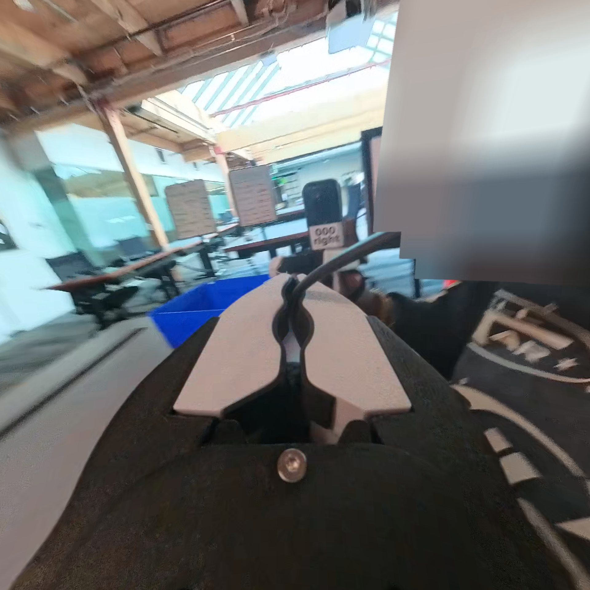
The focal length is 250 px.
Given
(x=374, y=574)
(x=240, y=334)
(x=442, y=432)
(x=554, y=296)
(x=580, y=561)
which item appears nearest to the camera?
(x=374, y=574)

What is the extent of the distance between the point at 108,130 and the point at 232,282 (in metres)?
5.012

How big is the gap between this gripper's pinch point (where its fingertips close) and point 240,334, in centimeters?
6.4

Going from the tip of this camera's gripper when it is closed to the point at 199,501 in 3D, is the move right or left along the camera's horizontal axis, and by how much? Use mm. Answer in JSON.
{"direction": "left", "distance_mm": 17}

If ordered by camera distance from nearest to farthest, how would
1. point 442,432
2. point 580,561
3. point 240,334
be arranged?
point 442,432, point 240,334, point 580,561

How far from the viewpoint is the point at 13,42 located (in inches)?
107.96

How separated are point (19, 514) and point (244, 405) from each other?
442mm

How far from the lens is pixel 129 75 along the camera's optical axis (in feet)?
11.568

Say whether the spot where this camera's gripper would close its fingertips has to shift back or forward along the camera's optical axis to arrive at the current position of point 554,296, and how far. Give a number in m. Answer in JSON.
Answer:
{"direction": "forward", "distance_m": 0.068}

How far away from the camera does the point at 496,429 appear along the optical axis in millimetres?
210

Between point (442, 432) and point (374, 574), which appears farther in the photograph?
point (442, 432)

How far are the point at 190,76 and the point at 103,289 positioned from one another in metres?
3.261

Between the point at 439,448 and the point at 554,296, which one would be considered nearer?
the point at 439,448

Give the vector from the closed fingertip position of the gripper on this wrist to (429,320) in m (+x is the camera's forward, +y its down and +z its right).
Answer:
(0.232, 0.049, 0.205)

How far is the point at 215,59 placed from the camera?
11.396 feet

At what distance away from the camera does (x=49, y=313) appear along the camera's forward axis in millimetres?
4269

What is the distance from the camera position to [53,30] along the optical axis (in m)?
2.982

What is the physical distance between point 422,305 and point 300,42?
4.552m

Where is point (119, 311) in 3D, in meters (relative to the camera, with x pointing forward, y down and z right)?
(2.845, 0.192, -2.018)

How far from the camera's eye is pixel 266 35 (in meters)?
3.328

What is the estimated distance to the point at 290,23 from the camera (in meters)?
3.259

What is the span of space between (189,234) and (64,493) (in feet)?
4.806

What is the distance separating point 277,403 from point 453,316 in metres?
0.354

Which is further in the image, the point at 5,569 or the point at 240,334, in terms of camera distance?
the point at 5,569

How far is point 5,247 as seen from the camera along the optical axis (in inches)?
153.42

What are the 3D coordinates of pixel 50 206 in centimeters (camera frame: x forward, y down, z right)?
(461.6, -164.2, -456.4)

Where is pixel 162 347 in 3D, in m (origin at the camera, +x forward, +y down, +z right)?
(0.628, 0.133, -0.335)
